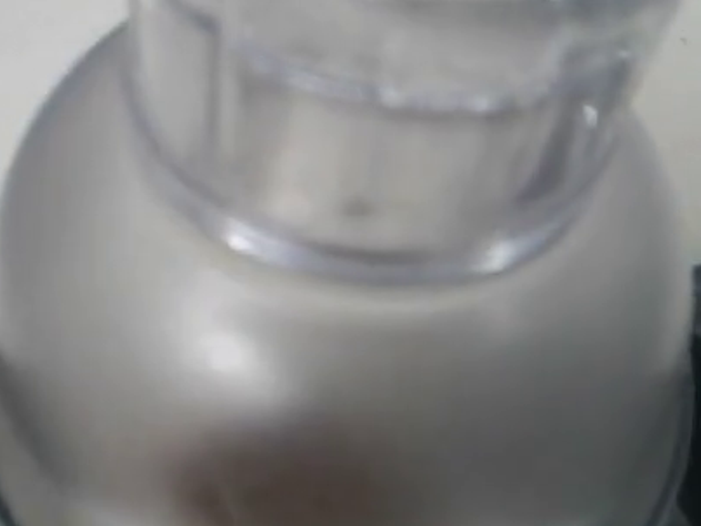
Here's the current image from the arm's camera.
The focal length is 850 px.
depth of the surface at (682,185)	0.336 m
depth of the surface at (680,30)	0.390 m
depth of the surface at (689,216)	0.327 m
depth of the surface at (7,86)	0.323 m
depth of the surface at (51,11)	0.350 m
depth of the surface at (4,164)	0.302 m
